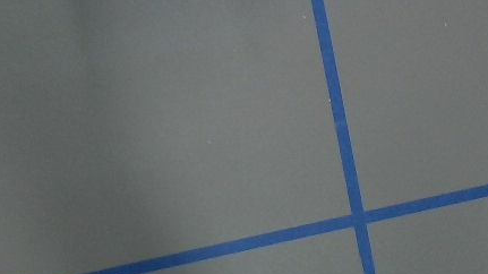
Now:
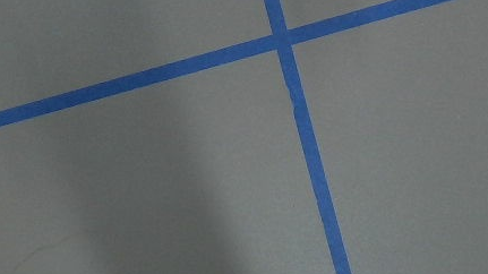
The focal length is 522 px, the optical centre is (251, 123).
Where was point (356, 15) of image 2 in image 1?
[418, 203]
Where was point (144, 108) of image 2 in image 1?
[241, 269]
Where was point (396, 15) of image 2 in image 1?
[449, 205]
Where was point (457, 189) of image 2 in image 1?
out of view
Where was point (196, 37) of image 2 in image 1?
[289, 213]
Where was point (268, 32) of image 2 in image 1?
[348, 212]
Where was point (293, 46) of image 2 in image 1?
[368, 225]
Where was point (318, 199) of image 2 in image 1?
out of view
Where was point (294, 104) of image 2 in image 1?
[365, 272]
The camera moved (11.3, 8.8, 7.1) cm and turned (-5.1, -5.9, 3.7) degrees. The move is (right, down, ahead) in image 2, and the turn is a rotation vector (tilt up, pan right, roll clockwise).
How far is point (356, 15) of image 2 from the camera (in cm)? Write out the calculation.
Same point in image 1: (418, 203)
Lens distortion: small
Corrected for the turn = (418, 203) rotated by (5.1, 5.9, -3.7) degrees = (481, 145)
Shift in y = 145 - 15 = 130 px
Pixels from centre = 145 - 123 = 22 px
Depth = (focal length * move down - pixels from centre * move ahead) / shift = (522 * 8.8 - 22 * 7.1) / 130 = (4593.6 - 156.2) / 130 = 4437.4 / 130 = 34.1 cm
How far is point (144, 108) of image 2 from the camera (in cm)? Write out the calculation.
Same point in image 1: (241, 269)
Lens distortion: small
Corrected for the turn = (241, 269) rotated by (5.1, 5.9, -3.7) degrees = (302, 219)
Shift in x = 302 - 144 = 158 px
Pixels from centre = 302 - 251 = 51 px
Depth = (focal length * move right - pixels from centre * move ahead) / shift = (522 * 11.3 - 51 * 7.1) / 158 = (5898.6 - 362.1) / 158 = 5536.5 / 158 = 35.0 cm
